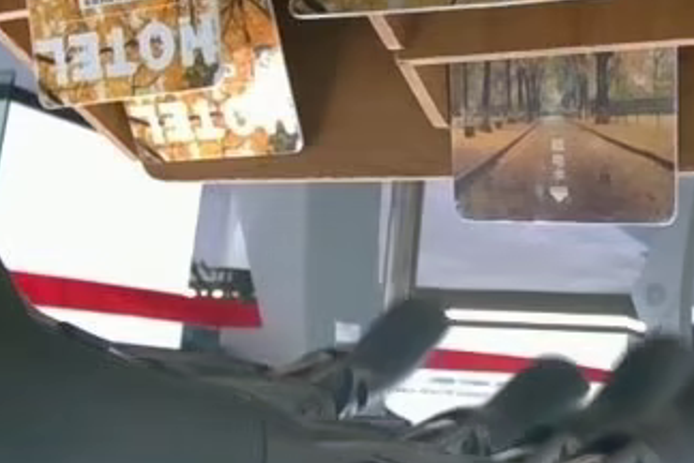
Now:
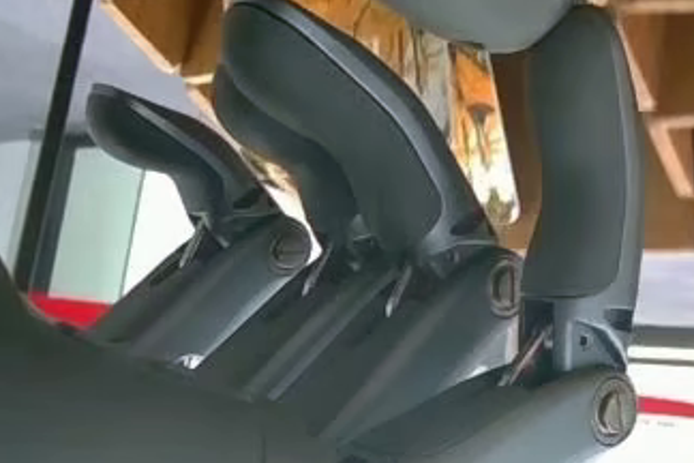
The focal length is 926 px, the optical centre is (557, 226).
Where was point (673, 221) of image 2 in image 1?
[434, 151]
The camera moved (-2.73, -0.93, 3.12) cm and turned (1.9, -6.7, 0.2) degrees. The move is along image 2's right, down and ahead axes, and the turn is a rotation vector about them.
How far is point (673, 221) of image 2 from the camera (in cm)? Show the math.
Match in image 1: (434, 151)
Lens distortion: small
With the camera's turn undone = (434, 151) rotated by (-1.9, 6.7, -0.2) degrees = (543, 183)
Shift in x = 543 - 673 = -130 px
Pixels from centre = 543 - 557 = -14 px
Depth = (focal length * move right - pixels from centre * move ahead) / shift = (926 * (-2.73) - (-14) * 3.12) / (-130) = (-2527.98 - (-43.68)) / (-130) = -2484.3 / (-130) = 19.1 cm
